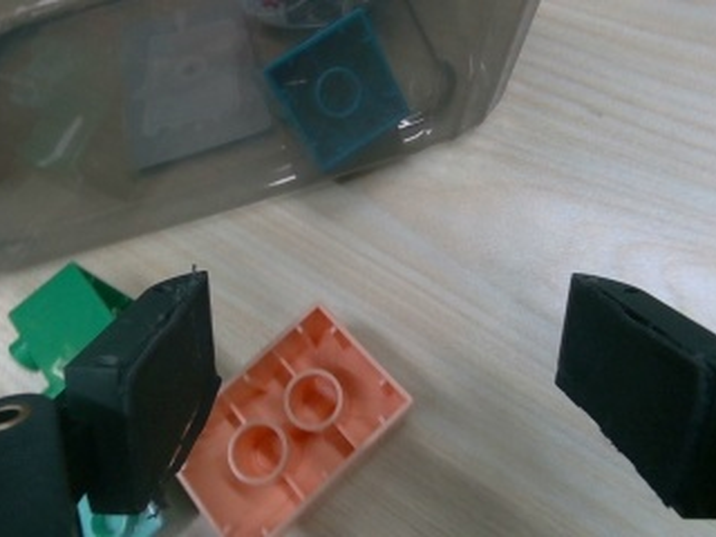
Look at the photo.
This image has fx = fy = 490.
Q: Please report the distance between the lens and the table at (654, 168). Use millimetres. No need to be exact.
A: Looks like 144 millimeters.
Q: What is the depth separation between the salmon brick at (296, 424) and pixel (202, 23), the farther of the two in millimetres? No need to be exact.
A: Pixel (202, 23) sits 79 millimeters further back.
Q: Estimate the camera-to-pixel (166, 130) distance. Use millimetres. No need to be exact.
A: It's roughly 166 millimeters from the lens.
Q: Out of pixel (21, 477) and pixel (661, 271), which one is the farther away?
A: The more distant is pixel (661, 271).
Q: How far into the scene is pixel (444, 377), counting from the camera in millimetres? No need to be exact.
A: Approximately 128 millimeters.
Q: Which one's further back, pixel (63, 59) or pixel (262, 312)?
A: Pixel (63, 59), by depth.
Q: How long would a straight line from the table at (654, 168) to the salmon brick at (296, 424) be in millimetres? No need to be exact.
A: approx 124 millimeters
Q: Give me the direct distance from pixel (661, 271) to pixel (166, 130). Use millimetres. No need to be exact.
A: Estimated: 159 millimeters.
